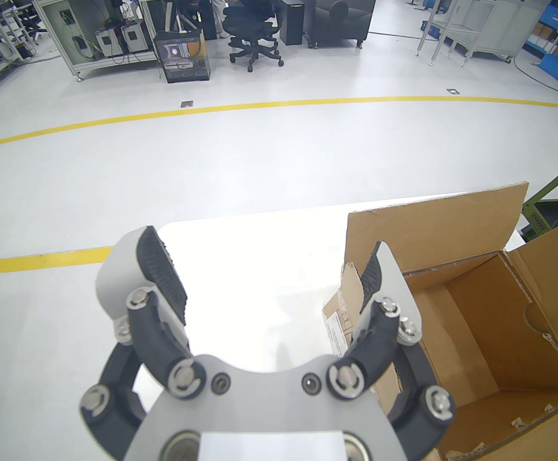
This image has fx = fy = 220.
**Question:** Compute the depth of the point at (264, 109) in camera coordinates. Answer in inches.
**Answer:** Roughly 79.0in from the viewpoint.

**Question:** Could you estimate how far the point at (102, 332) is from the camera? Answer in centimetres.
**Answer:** It's 92.6cm away.

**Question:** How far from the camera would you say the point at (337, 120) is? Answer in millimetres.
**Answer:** 1946mm from the camera.

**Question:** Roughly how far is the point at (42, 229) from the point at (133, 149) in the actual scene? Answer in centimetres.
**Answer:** The distance is about 85.4cm.

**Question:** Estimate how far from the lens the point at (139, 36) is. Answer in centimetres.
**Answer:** Depth: 219.2cm.

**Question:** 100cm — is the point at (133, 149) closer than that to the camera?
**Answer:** Nope.

